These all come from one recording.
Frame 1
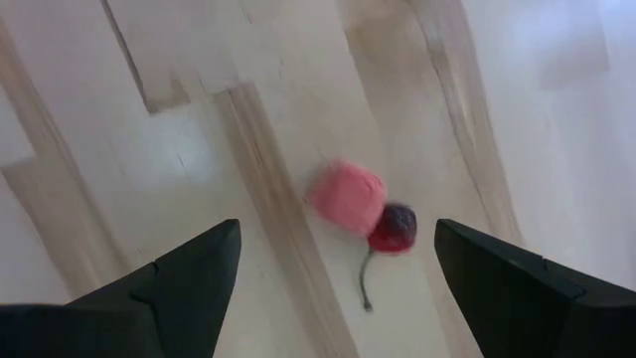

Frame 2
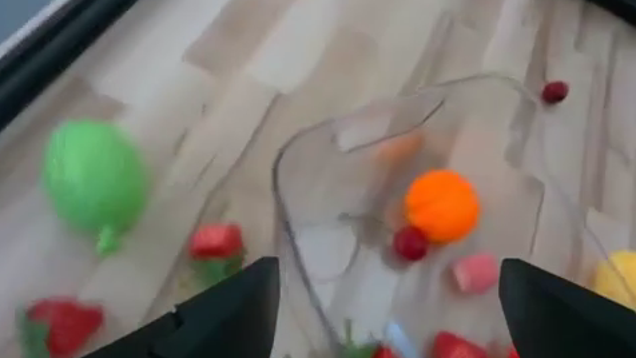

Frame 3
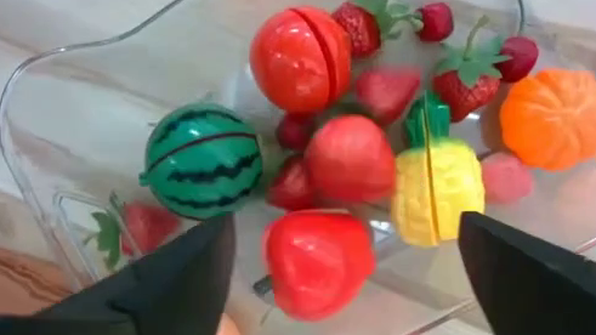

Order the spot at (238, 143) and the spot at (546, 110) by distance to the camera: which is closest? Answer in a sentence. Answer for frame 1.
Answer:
Pretty sure it's the spot at (238, 143).
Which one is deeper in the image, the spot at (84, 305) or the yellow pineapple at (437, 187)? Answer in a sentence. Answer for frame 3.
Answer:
That's the yellow pineapple at (437, 187).
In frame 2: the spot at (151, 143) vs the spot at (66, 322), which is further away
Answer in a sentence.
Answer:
The spot at (151, 143) is more distant.
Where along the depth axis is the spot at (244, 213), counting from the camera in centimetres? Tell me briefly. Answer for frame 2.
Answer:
29.0 cm.
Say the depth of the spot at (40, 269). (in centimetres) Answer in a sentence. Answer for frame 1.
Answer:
It's about 12.6 cm away.
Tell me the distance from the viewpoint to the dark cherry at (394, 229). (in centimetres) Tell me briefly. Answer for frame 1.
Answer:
Roughly 13.1 cm from the viewpoint.
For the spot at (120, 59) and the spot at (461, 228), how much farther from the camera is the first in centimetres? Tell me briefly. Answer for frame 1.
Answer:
Approximately 2.6 cm.
